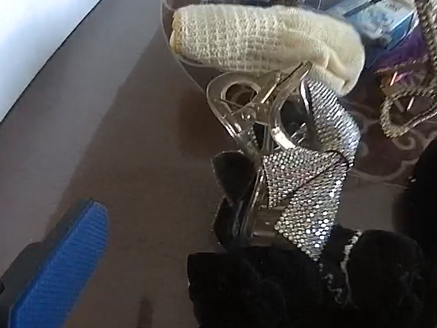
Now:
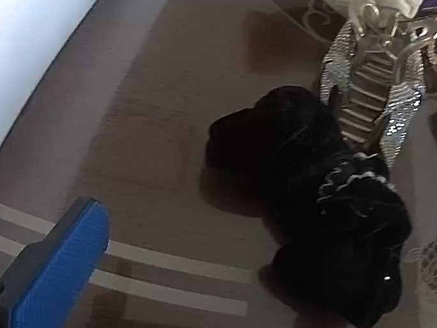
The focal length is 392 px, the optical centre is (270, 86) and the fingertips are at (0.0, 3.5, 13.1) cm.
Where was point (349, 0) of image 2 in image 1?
[261, 80]
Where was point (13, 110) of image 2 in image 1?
out of view
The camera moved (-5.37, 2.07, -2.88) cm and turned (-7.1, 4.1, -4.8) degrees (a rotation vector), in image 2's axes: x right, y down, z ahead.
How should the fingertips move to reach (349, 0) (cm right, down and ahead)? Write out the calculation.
Match in image 1: (261, 80)
Lens distortion: small
With the camera's turn undone = (261, 80) rotated by (7.1, -4.1, 4.8) degrees = (235, 29)
Shift in x = 235 - 349 = -114 px
Pixels from centre = 235 - 270 = -35 px
Depth = (focal length · move right - pixels from centre · move ahead) / shift = (392 · (-5.37) - (-35) · (-2.88)) / (-114) = (-2105.04 - 100.8) / (-114) = -2205.84 / (-114) = 19.3 cm
Right of the camera ≈ 4.0 cm
Down from the camera ≈ -4.4 cm
From the fingertips = (right, down, depth) - fingertips = (4.0, -4.4, 19.3) - (0.0, 3.5, 13.1) = (4.0, -7.9, 6.2) cm
Between the fingers? no
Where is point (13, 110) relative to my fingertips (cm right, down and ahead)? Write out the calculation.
Match in image 1: out of view, so can't triangulate
Depth by eye ≈ 14.0 cm
Right of the camera ≈ -10.9 cm
Down from the camera ≈ 1.0 cm
From the fingertips = (right, down, depth) - fingertips = (-10.9, 1.0, 14.0) - (0.0, 3.5, 13.1) = (-10.9, -2.5, 0.9) cm
Between the fingers? no
